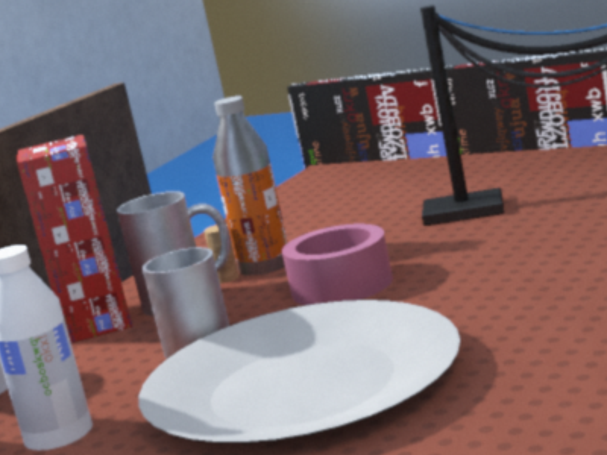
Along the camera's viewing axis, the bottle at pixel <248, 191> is 49.4 inches out.
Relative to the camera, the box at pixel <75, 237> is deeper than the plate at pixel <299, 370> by 6.7 inches.
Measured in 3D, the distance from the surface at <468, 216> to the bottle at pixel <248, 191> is 9.8 inches.
